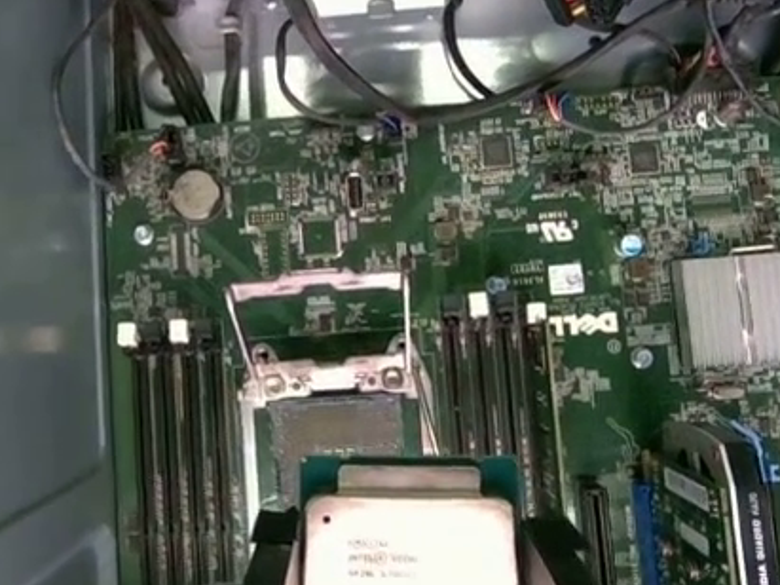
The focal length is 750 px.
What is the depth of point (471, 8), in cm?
32.4
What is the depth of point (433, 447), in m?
0.29
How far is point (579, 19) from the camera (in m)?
0.29
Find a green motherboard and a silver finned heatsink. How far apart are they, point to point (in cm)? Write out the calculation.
Green motherboard: pixel (522, 287), depth ≈ 29.8 cm
Silver finned heatsink: pixel (741, 306), depth ≈ 28.1 cm
Offset in the image plane ≈ 7.9 cm
Depth offset = 29.8 − 28.1 = 1.7 cm
Straight-line distance = √(offset in the image plane² + depth offset²) = √(7.9² + 1.7²) = 8.1 cm
